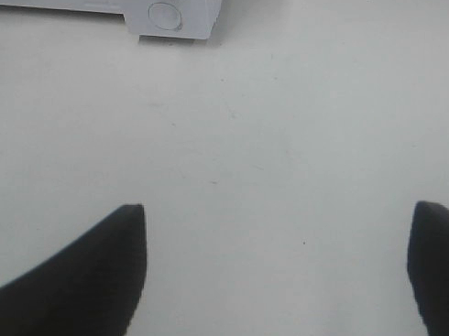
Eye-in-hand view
The lateral offset of the round button at (165,16) from the gripper fingertips is 4.5 inches to the left.
The axial distance from the jaws to the round button at (165,16) is 15.9 inches.
